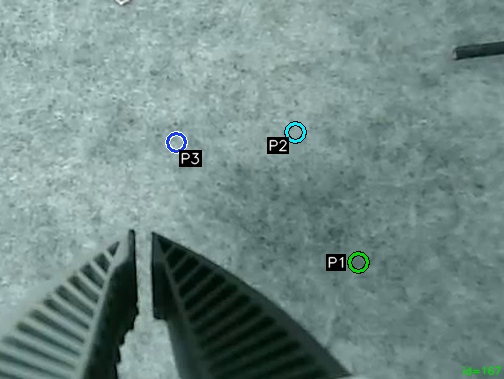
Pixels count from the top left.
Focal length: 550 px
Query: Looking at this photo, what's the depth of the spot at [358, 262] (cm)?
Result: 17.3 cm
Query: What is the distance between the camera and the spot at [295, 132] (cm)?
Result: 17.5 cm
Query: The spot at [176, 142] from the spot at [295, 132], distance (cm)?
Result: 3.8 cm
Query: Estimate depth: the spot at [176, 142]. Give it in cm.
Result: 17.4 cm
